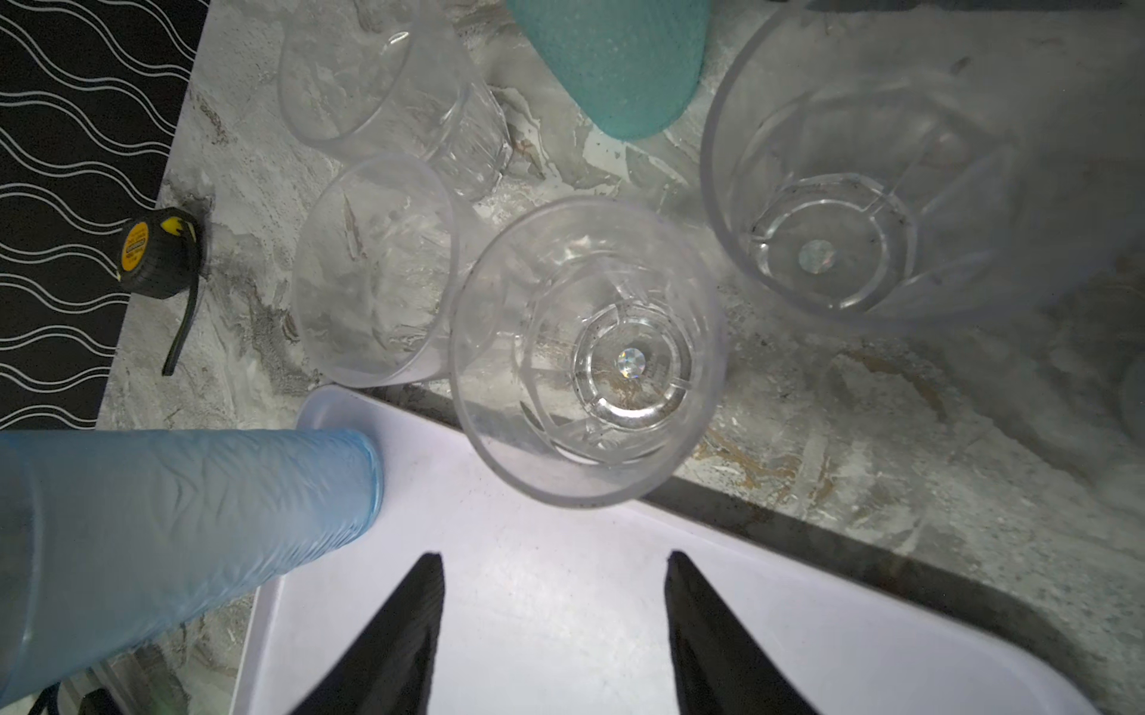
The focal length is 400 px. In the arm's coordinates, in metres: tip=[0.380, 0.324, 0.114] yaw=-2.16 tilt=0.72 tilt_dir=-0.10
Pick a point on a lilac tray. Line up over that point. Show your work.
Lilac tray: pixel (557, 625)
Going straight down, the gripper lands at: (637, 502)
Offset right in the picture ≈ -0.042 m
Offset up in the picture ≈ -0.058 m
Picture right, in the arm's axes = (cos(yaw), sin(yaw)) = (cos(-2.16), sin(-2.16)) = (-0.556, -0.831)
Picture up, in the arm's axes = (-sin(yaw), cos(yaw)) = (0.831, -0.556)
Move = offset right × picture right + offset up × picture up = -0.042 × (-0.556, -0.831) + (-0.058) × (0.831, -0.556) = (-0.025, 0.067) m
Target = tip + move = (0.380, 0.324) + (-0.025, 0.067) = (0.355, 0.391) m
Distance to move = √((-0.025)² + 0.067²) = 0.072 m
Already lined up (within 0.02 m)? 0.072 ≥ 0.02, so no
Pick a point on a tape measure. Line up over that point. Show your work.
Tape measure: pixel (152, 251)
Going straight down, the gripper lands at: (637, 502)
Offset right in the picture ≈ -0.386 m
Offset up in the picture ≈ 0.158 m
Picture right, in the arm's axes = (cos(yaw), sin(yaw)) = (cos(-2.16), sin(-2.16)) = (-0.556, -0.831)
Picture up, in the arm's axes = (-sin(yaw), cos(yaw)) = (0.831, -0.556)
Move = offset right × picture right + offset up × picture up = -0.386 × (-0.556, -0.831) + 0.158 × (0.831, -0.556) = (0.346, 0.233) m
Target = tip + move = (0.380, 0.324) + (0.346, 0.233) = (0.726, 0.557) m
Distance to move = √(0.346² + 0.233²) = 0.417 m
Already lined up (within 0.02 m)? 0.417 ≥ 0.02, so no
